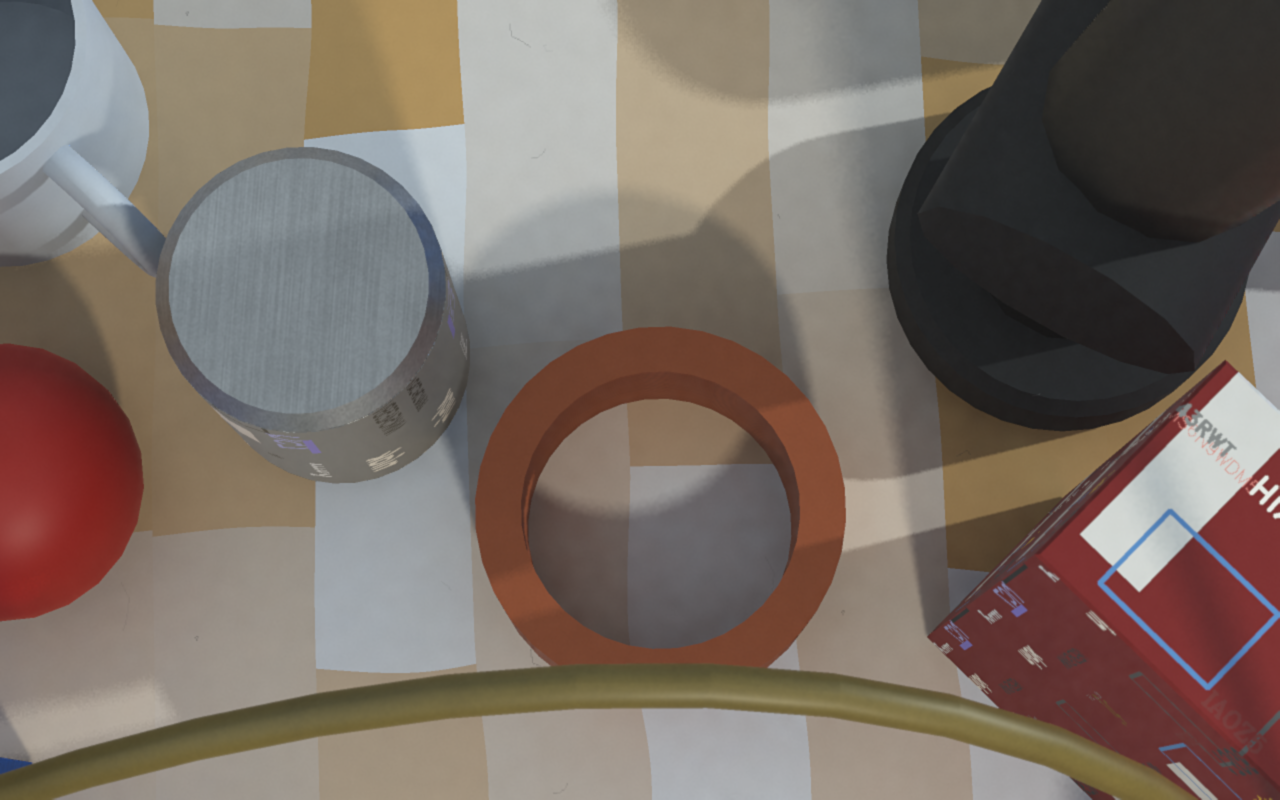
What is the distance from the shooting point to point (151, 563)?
819 millimetres

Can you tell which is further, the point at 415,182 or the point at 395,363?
the point at 415,182

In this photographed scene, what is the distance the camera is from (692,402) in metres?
0.82

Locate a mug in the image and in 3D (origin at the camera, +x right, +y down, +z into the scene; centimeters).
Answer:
(71, 137), at (-15.2, -7.0, 75.8)

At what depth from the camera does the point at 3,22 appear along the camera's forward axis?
2.758 feet

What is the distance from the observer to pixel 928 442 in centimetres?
82.4

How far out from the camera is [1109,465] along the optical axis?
26.65 inches

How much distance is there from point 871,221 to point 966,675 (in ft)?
0.44

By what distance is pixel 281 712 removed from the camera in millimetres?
445

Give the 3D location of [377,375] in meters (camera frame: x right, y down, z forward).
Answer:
(-0.066, -0.006, 0.716)

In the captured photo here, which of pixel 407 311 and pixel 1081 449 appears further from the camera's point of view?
pixel 1081 449

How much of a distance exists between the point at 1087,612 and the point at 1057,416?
0.21m

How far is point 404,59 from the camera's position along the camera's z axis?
2.765 ft

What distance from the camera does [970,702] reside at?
447mm

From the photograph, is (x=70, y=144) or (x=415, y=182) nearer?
(x=70, y=144)

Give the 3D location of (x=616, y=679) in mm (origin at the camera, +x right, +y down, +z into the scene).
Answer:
(-4, 42, 432)

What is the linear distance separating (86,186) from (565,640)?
0.18 meters

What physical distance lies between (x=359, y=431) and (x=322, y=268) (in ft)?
0.15
